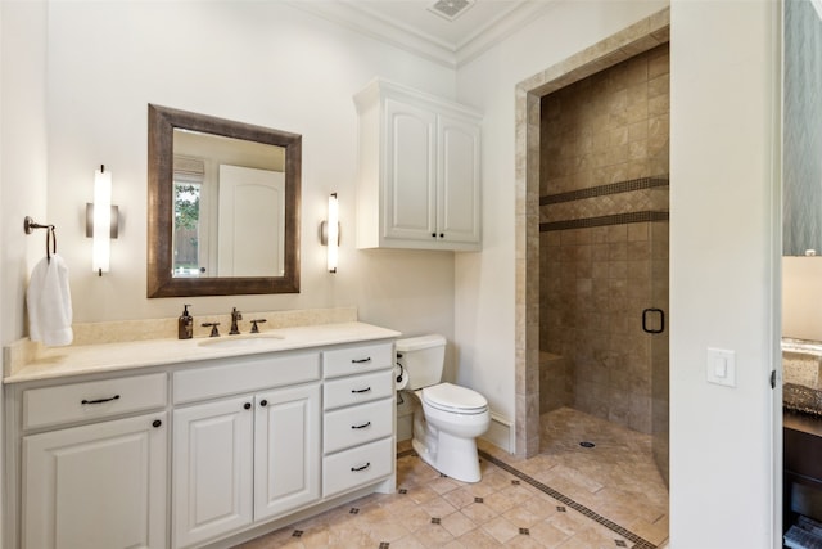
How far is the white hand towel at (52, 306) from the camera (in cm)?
154.0
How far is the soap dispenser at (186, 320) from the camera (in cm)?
207.6
